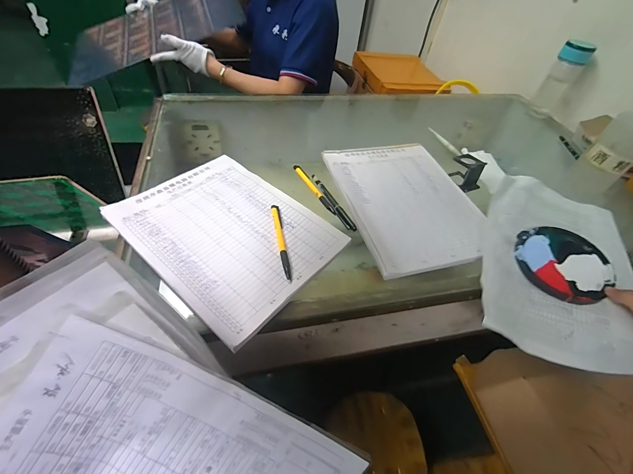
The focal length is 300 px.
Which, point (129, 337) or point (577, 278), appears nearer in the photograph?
point (129, 337)

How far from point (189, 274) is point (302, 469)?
0.801ft

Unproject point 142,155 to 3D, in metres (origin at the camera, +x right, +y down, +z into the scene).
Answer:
(-0.310, -0.145, 0.531)

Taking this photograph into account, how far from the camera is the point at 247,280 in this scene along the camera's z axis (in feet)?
1.24

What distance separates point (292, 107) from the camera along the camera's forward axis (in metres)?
0.78

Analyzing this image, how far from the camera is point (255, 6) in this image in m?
0.97

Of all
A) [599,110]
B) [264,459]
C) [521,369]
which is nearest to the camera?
[264,459]

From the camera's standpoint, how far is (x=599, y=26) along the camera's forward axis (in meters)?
0.67

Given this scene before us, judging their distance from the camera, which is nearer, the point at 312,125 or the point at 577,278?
the point at 577,278

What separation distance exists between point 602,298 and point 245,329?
1.528 feet

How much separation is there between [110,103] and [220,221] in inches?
79.75

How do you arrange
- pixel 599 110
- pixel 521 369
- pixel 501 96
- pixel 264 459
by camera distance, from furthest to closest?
1. pixel 501 96
2. pixel 599 110
3. pixel 521 369
4. pixel 264 459

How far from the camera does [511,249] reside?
443 mm

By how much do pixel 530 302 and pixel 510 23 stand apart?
95.5cm

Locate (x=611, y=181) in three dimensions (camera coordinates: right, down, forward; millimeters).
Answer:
(539, -103, 546)

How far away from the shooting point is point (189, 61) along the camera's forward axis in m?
0.79

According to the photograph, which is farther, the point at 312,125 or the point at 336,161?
the point at 312,125

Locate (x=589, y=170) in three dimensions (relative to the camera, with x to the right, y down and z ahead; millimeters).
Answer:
(501, -123, 548)

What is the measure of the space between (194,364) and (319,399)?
529mm

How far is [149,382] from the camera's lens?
25.8cm

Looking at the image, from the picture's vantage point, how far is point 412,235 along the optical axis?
0.46 meters

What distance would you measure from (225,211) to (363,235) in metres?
0.21

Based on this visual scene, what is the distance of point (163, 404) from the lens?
267 mm
